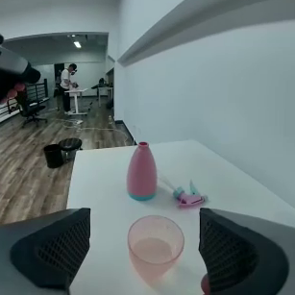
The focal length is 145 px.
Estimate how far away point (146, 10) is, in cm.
103.8
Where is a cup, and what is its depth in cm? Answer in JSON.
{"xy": [156, 246], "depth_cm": 21.6}
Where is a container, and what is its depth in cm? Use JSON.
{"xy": [141, 171], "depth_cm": 34.3}
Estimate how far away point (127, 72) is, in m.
2.855
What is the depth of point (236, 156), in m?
0.555
